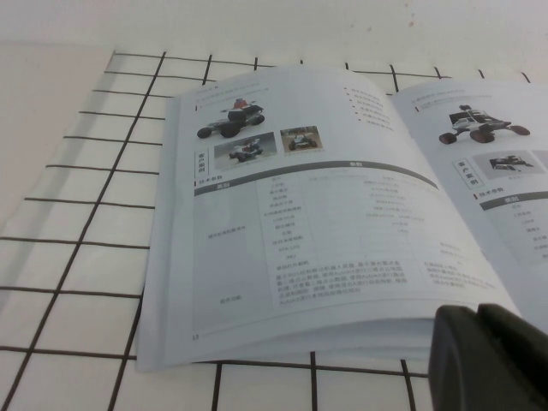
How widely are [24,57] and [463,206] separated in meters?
0.44

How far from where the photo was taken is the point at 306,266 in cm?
28.8

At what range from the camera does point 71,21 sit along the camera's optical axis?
1.773ft

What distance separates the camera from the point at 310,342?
0.899 ft

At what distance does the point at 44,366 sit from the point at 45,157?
0.611ft

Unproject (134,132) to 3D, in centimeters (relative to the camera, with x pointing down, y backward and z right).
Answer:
(-6.7, -43.1, -11.4)

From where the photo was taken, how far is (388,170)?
362 mm

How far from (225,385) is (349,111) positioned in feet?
0.81

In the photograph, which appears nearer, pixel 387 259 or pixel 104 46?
pixel 387 259

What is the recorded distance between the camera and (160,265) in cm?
31.7

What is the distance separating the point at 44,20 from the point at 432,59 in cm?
41.4

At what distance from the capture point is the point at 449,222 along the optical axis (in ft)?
1.12

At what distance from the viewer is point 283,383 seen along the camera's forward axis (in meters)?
0.26

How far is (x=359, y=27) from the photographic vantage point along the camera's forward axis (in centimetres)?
54.7

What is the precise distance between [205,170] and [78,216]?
9.3 cm

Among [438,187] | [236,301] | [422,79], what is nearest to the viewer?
[236,301]

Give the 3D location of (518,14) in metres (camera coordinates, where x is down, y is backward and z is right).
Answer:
(-0.205, -0.536, 0.255)

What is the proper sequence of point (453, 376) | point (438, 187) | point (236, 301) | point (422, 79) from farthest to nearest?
point (422, 79) → point (438, 187) → point (236, 301) → point (453, 376)

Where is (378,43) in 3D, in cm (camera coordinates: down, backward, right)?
(-18.2, -55.8, 11.5)

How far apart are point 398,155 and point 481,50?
25.8 cm

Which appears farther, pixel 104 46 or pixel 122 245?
pixel 104 46

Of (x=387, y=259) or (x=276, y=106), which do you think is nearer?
(x=387, y=259)

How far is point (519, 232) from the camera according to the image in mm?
342
